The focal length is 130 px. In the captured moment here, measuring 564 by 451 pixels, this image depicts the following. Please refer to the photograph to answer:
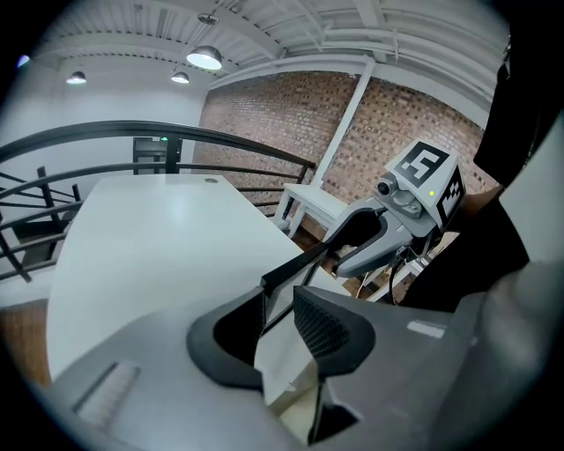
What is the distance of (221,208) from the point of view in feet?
1.41

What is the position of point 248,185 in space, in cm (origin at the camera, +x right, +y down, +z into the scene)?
(-68.6, -78.0, 267.4)

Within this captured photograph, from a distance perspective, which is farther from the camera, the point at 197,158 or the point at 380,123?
the point at 197,158

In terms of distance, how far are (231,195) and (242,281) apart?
15.29 inches

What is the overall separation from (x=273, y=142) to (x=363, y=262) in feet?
7.98

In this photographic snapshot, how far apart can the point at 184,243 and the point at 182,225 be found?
0.226ft

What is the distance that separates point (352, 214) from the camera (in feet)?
0.54

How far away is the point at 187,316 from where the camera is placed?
15.7 centimetres

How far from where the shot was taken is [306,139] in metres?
1.71

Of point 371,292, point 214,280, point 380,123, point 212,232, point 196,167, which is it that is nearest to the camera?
point 214,280

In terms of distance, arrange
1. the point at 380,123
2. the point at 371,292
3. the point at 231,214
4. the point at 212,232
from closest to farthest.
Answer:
the point at 212,232 → the point at 231,214 → the point at 380,123 → the point at 371,292

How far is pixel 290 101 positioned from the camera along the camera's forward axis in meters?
1.70

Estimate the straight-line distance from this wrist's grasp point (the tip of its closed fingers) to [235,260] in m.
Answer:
0.21

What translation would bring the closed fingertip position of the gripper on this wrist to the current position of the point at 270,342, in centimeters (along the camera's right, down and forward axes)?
(-2.6, 14.6, 6.6)

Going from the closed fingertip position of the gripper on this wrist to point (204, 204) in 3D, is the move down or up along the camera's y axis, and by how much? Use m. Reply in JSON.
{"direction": "up", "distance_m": 0.114}

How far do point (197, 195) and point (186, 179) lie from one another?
16.3cm

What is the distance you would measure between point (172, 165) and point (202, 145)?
15.385 ft

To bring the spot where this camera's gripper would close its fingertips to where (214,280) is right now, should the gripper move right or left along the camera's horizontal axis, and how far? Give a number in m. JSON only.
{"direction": "left", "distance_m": 0.138}

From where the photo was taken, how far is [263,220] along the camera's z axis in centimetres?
46.1

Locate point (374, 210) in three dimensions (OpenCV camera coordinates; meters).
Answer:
(0.115, -0.016, 0.146)

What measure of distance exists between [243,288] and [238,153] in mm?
3151

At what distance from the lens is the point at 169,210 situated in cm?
32.4

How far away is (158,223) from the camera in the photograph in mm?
272

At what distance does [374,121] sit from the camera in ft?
3.63

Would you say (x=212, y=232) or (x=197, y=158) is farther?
(x=197, y=158)

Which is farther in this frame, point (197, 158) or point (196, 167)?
point (197, 158)

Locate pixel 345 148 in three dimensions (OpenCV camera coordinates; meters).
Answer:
(0.772, -0.909, 1.408)
